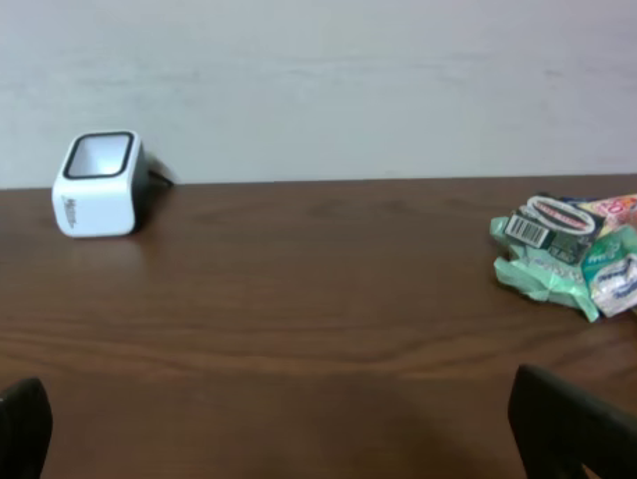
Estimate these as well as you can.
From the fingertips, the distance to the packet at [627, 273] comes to thirty-seven centimetres.
